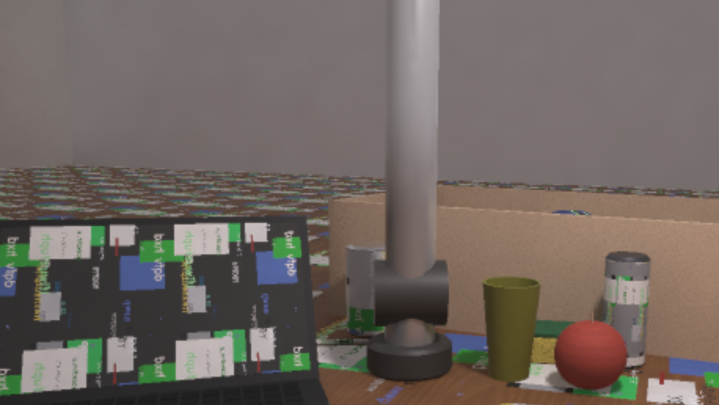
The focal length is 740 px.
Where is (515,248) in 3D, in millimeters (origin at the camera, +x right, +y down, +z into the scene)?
(206, 61, 964)

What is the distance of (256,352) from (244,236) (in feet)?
0.437

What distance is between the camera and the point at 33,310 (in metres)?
0.789

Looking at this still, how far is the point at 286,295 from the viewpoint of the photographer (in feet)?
2.730

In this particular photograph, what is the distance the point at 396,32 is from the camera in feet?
2.606

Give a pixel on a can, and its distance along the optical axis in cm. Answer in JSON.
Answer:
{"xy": [628, 300], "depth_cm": 81.8}

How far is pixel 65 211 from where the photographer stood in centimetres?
252.0

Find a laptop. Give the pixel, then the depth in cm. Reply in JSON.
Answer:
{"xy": [135, 368], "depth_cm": 77.6}

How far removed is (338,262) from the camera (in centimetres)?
110.5

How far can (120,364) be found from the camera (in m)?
0.776

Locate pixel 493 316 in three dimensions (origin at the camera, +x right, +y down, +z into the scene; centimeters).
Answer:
(14.6, 12.4, 79.5)

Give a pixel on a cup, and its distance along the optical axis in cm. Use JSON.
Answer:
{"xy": [510, 325], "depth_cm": 78.6}

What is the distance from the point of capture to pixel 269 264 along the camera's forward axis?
0.845m

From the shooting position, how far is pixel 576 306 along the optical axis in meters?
0.927
